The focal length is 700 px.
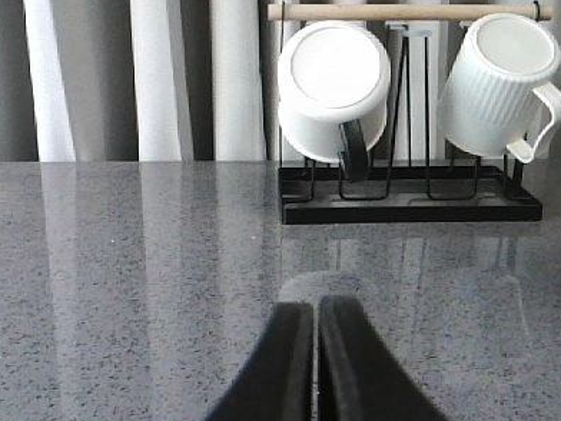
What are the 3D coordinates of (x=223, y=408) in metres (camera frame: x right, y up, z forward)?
(-0.006, -0.022, 0.082)

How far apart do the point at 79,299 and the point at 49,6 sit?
384 millimetres

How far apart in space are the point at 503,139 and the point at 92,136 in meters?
0.443

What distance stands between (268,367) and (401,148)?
67.8cm

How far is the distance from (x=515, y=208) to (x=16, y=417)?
0.417 m

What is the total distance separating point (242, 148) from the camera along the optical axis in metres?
0.784

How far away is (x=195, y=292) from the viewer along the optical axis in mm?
468

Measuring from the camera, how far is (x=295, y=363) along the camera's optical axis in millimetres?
93

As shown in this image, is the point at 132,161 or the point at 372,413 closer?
the point at 372,413

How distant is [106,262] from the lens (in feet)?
1.702

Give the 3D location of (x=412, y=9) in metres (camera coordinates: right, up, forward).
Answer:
(0.114, 0.173, 0.591)

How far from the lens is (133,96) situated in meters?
0.802

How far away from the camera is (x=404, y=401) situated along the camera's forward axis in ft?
0.266

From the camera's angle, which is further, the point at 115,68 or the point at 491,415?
the point at 115,68

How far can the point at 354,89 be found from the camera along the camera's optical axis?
516 mm

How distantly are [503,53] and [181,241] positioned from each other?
29.2 cm

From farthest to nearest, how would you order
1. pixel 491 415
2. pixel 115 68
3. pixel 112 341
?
pixel 115 68 > pixel 112 341 > pixel 491 415

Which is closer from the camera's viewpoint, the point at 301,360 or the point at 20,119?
the point at 301,360

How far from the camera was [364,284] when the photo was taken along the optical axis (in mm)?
478

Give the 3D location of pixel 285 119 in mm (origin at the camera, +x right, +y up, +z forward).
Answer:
(4, 74, 566)

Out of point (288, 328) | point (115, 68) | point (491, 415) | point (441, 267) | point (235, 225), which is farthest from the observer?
point (115, 68)

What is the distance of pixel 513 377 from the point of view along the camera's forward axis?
366 mm

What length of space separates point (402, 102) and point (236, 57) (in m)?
0.183
